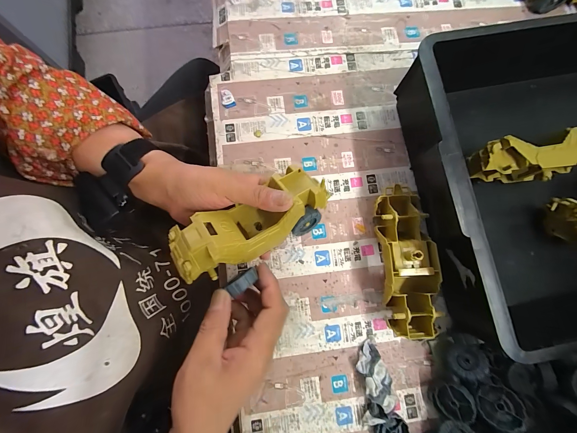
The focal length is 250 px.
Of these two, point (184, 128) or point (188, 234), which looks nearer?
point (188, 234)

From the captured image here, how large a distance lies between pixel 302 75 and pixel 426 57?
0.171 meters

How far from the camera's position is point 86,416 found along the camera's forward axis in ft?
0.573

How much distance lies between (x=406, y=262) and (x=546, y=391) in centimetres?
22.7

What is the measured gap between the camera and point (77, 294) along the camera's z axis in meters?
0.205

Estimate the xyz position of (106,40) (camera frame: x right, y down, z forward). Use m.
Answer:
(-0.883, -0.854, 1.233)

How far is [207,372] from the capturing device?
19.9 centimetres

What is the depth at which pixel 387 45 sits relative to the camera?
0.392 m

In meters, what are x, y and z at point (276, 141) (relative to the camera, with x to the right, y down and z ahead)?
(-0.017, -0.107, 0.362)

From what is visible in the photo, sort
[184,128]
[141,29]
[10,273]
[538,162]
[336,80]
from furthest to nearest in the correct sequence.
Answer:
[141,29]
[184,128]
[336,80]
[538,162]
[10,273]

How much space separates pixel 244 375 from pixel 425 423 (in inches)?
10.37

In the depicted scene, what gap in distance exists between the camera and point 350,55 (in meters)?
0.386

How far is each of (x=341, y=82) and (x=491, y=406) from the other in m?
0.439

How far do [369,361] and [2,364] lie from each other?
0.329 metres

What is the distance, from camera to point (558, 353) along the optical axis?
23.1 cm

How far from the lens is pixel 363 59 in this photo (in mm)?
386

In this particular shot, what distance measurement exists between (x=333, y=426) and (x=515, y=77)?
543 mm

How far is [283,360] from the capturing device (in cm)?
31.8

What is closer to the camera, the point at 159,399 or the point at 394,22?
the point at 159,399

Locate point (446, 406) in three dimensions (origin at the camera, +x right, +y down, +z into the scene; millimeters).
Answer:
(183, 221, 295)

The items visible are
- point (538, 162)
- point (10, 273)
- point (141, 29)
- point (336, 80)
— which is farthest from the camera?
point (141, 29)

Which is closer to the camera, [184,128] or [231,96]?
[231,96]

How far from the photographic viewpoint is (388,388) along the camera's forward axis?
30.9 cm
